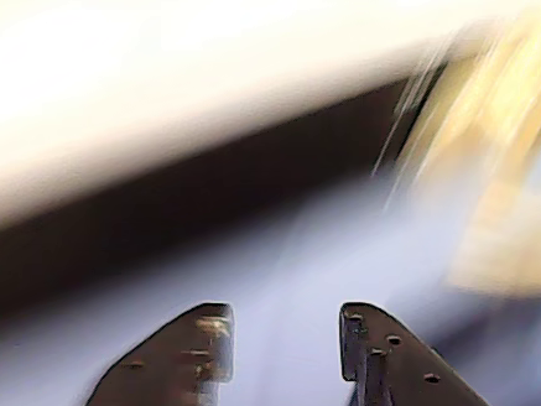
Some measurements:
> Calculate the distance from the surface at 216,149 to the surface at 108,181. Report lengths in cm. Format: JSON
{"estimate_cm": 3.5}
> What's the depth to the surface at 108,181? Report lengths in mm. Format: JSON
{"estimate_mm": 234}
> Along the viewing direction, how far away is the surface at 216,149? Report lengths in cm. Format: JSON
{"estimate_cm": 24.9}
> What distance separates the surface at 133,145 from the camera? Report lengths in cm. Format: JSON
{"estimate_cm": 23.1}
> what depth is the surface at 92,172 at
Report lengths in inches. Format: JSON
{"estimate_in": 9.0}
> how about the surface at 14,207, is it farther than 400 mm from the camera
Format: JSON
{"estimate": false}
